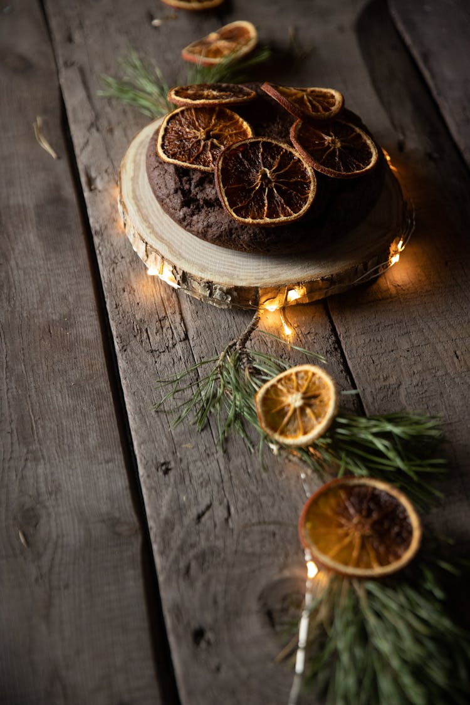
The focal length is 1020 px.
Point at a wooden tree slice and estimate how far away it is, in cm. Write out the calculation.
Position in the image: (249, 269)
Opposite edges: (126, 232), (391, 262)
Apparent span = √((391 - 126)² + (262 - 232)²) = 267 px
True span ≈ 19.3 cm
Distance = focal length × true span / apparent span = 1020 × 19.3 / 267 = 73.7 cm
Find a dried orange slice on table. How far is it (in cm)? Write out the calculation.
Position in the image: (361, 528)
Opposite edges: (300, 518), (420, 537)
Apparent span = √((420 - 300)² + (537 - 518)²) = 121 px
True span ≈ 7.4 cm
Distance = focal length × true span / apparent span = 1020 × 7.4 / 121 = 62.4 cm
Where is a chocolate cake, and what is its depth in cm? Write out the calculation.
Position in the image: (279, 239)
Opposite edges: (153, 190), (377, 198)
Apparent span = √((377 - 153)² + (198 - 190)²) = 224 px
True span ≈ 16.1 cm
Distance = focal length × true span / apparent span = 1020 × 16.1 / 224 = 73.3 cm
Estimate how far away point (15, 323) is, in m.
0.761
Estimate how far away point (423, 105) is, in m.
0.892
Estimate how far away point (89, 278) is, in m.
0.785
